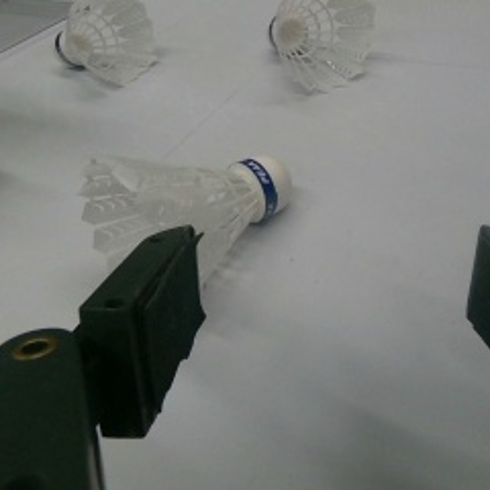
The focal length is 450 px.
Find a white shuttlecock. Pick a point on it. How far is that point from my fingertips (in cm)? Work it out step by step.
Where the fingertips would meet: pixel (334, 270), depth ≈ 11.2 cm
White shuttlecock: pixel (319, 27), depth ≈ 26.6 cm
Ahead = object depth - fingertip depth = 26.6 - 11.2 = 15.4 cm
Right of the fingertips ≈ 0.3 cm
Down from the fingertips ≈ -13.7 cm
Total distance = √(ahead² + right² + down²) = √(15.4² + 0.3² + (-13.7)²) = 20.6 cm
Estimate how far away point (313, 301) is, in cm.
16.0
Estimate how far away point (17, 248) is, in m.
0.201
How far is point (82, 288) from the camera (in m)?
0.179
